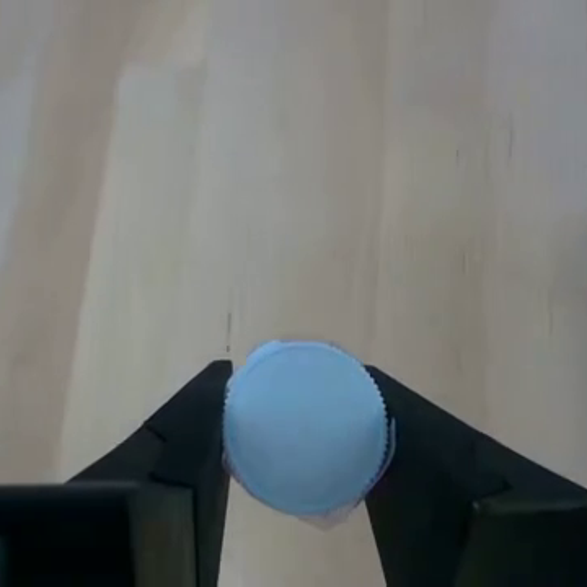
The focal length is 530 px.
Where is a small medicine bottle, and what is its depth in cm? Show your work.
Pixel: (305, 428)
Opposite edges: (243, 366), (370, 493)
Span in the image = √((370 − 243)² + (493 − 366)²) = 180 px
True span ≈ 2.7 cm
Depth = focal length × true span ÷ span in the image = 530 × 2.7 ÷ 180 = 8.0 cm
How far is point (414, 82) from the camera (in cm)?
25.9
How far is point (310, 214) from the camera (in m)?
0.25
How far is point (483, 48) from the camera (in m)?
0.26
